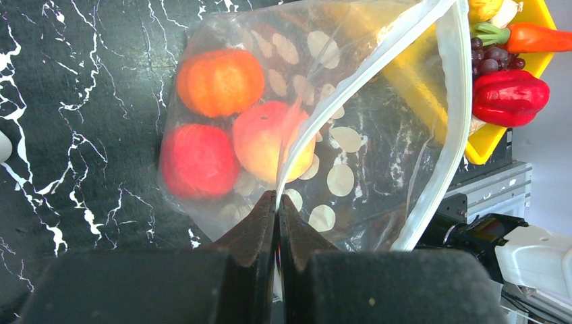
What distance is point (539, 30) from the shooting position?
16.49 inches

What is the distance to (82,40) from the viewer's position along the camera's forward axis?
275 mm

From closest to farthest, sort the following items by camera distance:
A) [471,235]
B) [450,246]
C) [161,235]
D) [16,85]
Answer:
1. [16,85]
2. [161,235]
3. [471,235]
4. [450,246]

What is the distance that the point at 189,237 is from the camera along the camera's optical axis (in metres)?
0.350

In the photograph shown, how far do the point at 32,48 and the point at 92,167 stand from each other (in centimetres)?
11.9

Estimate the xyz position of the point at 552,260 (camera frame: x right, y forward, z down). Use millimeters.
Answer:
(289, 306, 101)

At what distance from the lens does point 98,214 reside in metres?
0.307

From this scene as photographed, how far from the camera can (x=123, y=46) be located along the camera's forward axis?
0.288 metres

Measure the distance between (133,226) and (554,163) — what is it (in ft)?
2.390

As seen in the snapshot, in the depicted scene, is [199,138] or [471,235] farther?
[471,235]

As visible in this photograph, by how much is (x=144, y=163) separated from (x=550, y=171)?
28.30 inches

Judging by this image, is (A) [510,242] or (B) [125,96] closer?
(B) [125,96]

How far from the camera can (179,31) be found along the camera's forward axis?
305mm

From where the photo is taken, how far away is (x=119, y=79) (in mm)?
292

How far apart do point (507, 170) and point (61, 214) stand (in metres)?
0.736

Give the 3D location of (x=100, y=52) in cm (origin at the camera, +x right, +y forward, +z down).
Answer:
(-17.6, 28.2, -11.0)

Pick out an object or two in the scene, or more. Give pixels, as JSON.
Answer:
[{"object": "zip-top bag", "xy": [378, 155]}]

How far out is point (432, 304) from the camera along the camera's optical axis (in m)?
0.030
